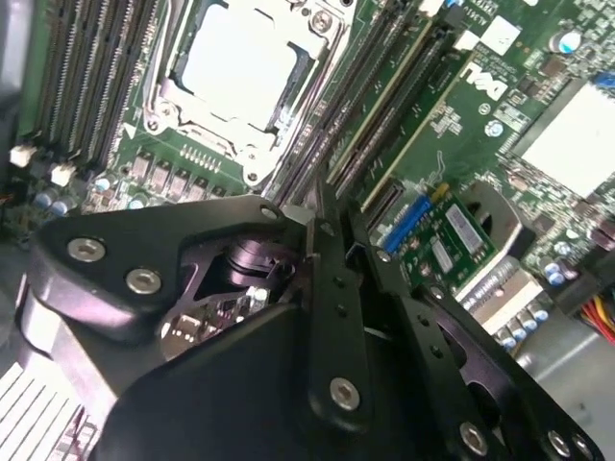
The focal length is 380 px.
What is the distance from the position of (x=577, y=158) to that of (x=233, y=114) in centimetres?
16.8

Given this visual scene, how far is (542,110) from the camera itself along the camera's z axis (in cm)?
18.2

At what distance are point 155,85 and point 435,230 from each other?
0.150 m

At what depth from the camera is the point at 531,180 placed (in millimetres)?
200

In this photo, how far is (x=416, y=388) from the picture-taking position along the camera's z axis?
0.077 metres

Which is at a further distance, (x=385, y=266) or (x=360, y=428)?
(x=385, y=266)

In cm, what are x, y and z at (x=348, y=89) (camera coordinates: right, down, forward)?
(2.0, -6.5, 17.9)

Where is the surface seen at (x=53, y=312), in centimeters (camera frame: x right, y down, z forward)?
(-4.6, 1.5, 6.8)

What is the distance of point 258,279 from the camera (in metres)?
0.113

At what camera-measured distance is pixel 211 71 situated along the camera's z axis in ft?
0.564

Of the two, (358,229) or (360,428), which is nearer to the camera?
(360,428)

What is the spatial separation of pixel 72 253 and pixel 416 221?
0.548ft

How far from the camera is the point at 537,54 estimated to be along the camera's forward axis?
17.0 cm

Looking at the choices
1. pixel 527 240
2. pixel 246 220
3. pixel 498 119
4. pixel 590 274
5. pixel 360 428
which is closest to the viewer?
pixel 360 428

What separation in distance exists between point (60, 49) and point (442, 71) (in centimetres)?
17.3

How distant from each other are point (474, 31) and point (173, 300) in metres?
0.170

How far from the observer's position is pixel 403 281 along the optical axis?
12.1cm

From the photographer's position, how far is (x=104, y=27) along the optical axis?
0.554 feet

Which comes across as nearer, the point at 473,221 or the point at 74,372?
the point at 74,372

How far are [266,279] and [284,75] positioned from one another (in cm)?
10.3

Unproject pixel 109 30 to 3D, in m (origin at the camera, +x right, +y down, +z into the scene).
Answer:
(-0.089, -0.089, 0.169)

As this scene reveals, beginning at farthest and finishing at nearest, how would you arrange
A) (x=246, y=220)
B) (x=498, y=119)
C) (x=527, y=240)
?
(x=498, y=119) → (x=527, y=240) → (x=246, y=220)

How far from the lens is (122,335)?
0.224 ft
